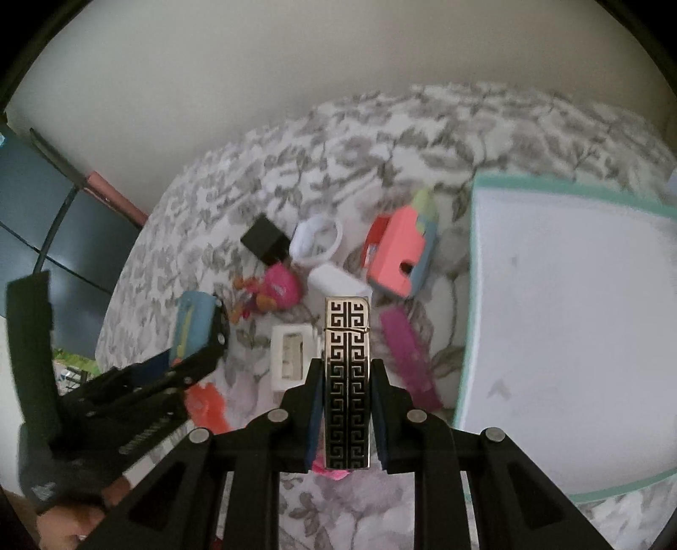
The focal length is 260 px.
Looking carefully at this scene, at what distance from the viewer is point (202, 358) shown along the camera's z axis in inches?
6.14

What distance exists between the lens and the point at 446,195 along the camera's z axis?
215 millimetres

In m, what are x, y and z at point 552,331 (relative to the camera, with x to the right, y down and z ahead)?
(0.144, 0.023, 0.136)

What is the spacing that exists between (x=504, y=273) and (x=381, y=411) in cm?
14.6

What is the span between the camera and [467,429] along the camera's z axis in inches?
5.49

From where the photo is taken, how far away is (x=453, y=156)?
22.6 cm

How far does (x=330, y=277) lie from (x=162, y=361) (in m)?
0.153

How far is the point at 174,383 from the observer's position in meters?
0.124

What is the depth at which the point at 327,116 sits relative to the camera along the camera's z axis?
37.2cm

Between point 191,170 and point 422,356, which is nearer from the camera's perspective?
point 422,356

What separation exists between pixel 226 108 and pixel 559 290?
0.735 meters

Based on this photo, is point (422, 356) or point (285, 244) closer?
point (422, 356)

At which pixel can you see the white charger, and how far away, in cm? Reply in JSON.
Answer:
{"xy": [337, 277], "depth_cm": 18.3}

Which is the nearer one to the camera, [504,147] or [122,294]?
[504,147]

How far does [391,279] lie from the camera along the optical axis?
176 millimetres

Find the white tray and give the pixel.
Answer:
(571, 339)

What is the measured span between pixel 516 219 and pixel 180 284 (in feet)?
1.435

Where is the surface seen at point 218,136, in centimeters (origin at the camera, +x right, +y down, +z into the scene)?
(-35.2, -45.7, 56.7)

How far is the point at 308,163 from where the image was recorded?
0.324 metres
